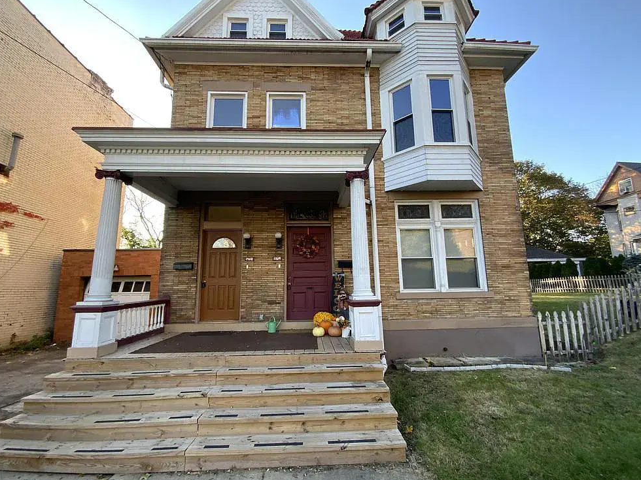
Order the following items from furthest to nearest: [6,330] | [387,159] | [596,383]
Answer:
1. [6,330]
2. [387,159]
3. [596,383]

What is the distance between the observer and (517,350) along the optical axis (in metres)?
6.26

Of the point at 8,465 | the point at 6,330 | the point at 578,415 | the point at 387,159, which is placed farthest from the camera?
the point at 6,330

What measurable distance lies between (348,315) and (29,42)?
13.7 metres

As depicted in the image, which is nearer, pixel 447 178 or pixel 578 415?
pixel 578 415

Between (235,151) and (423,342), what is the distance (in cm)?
542

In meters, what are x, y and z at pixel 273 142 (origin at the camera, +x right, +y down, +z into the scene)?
(-0.81, -1.67, 4.94)

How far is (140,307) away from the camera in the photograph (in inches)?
212

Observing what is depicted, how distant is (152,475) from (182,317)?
153 inches

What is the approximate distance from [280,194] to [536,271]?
22.2 meters

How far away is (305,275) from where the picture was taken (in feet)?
22.4

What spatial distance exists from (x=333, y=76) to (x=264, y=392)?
7211mm

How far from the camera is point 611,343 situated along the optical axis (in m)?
6.43

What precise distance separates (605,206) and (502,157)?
26.4 meters

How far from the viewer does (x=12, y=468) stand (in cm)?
288

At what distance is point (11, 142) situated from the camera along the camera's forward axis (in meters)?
8.98

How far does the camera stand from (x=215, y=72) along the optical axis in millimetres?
7148

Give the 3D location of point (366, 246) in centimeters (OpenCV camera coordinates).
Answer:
(77, 11, 482)

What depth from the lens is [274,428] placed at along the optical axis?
3.22m

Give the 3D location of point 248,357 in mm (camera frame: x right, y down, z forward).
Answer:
(-1025, 1686, 4075)

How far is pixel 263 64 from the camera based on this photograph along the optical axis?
23.7 feet

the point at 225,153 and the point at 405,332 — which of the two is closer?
the point at 225,153

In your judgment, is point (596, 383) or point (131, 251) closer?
point (596, 383)
